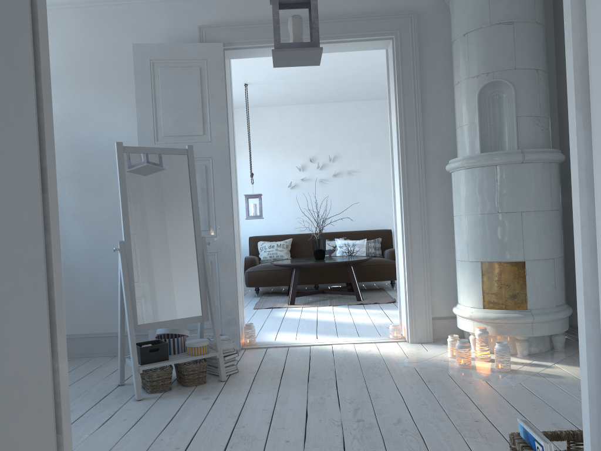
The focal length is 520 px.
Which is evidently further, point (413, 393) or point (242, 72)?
point (242, 72)

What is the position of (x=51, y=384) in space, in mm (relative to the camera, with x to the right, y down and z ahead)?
(-602, 361, 1261)

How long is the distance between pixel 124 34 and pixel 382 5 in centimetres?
200

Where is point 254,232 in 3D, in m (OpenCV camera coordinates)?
(-0.71, -0.03, 8.03)

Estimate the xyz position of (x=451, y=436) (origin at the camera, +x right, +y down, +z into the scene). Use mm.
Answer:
(644, 855, 2216)

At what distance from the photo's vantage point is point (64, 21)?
4.06 m

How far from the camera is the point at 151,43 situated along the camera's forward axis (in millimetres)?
4042

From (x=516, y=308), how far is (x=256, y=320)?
8.93 feet

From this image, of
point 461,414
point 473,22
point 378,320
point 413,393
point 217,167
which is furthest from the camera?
point 378,320

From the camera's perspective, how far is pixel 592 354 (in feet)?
4.08

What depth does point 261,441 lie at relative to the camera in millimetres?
2272

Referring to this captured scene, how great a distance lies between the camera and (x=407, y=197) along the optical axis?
12.9 feet

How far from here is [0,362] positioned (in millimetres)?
1041

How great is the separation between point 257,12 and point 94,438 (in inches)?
125

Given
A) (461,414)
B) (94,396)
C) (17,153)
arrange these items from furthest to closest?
(94,396) → (461,414) → (17,153)

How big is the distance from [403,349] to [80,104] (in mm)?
3097

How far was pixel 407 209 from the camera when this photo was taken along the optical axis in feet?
12.9

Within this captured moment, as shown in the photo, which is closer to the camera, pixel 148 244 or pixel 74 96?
pixel 148 244

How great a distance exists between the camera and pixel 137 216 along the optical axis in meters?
3.15

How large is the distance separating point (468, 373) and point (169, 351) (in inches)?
71.4

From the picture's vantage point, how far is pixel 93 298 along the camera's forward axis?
13.4 ft

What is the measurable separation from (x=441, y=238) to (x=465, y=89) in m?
1.11
